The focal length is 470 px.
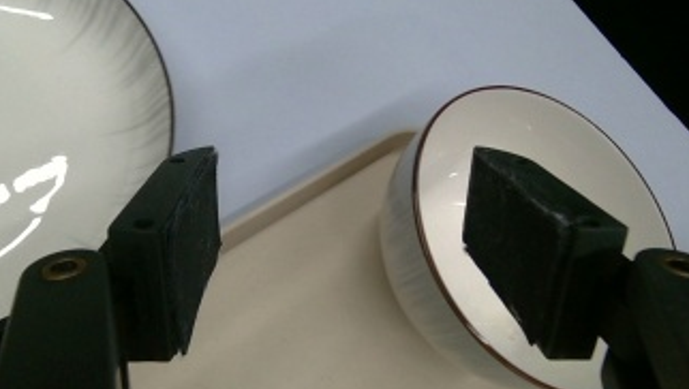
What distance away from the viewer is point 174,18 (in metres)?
0.219

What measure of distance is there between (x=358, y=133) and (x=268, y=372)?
12.2 centimetres

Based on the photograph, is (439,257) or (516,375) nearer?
(516,375)

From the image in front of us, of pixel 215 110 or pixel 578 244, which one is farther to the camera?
pixel 215 110

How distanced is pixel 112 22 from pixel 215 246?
13.6 centimetres

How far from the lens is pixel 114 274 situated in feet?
0.231

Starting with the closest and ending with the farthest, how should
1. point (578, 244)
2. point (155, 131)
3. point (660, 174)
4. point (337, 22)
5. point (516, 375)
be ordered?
point (578, 244)
point (516, 375)
point (155, 131)
point (337, 22)
point (660, 174)

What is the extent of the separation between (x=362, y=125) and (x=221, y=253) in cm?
10.1

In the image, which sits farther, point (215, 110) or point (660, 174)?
point (660, 174)

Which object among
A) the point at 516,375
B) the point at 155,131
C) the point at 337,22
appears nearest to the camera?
the point at 516,375

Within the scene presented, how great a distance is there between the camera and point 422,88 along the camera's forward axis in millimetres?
267

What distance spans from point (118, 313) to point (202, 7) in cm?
19.6

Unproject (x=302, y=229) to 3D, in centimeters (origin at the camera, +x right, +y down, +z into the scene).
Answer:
(-1.9, 1.5, 20.3)

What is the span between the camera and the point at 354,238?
21.3cm

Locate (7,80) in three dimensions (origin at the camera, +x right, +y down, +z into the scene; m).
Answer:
(-0.136, -0.046, 0.175)

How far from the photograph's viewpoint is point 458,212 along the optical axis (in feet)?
0.791

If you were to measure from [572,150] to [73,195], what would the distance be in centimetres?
21.0

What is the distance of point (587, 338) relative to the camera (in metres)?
0.082

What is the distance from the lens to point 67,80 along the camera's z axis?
0.183 m

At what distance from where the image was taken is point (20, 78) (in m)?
0.177

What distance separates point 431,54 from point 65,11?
0.637ft

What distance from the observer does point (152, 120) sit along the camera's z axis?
17.5 cm

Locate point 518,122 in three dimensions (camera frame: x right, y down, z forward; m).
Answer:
(0.078, -0.033, 0.215)
